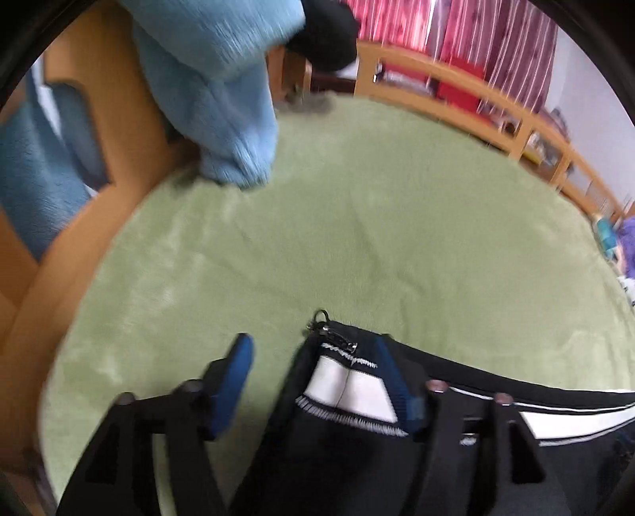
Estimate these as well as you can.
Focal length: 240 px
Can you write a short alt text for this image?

A robot gripper above a black and white garment on a green-covered bed with a wooden frame.

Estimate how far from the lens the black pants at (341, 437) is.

13.4 centimetres.

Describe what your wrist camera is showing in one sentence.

A bed with a light green cover and a wooden frame is seen from above, with a black and white garment near the gripper, a fuzzy blue fabric over the frame, and pink-red curtains in the background.

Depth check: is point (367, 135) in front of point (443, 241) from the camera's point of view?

No.

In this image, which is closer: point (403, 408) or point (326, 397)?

Point (403, 408).

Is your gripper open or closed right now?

It is open.

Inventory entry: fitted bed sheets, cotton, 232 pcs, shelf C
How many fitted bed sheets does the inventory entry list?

The entry lists 232 pieces.

